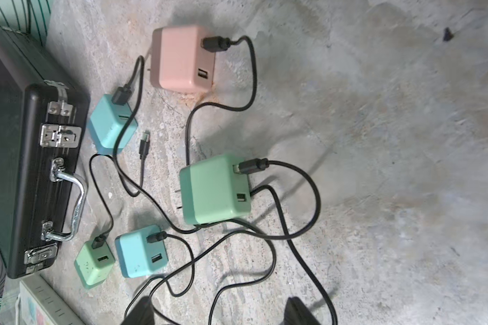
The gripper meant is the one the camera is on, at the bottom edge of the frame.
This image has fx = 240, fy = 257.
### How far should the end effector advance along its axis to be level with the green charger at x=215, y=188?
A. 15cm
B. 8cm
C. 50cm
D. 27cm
B

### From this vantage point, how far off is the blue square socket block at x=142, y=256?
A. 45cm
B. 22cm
B

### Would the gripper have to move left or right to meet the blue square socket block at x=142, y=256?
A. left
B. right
A

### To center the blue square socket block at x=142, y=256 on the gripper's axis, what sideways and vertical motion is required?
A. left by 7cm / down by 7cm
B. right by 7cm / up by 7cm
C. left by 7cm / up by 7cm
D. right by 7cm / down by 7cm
A

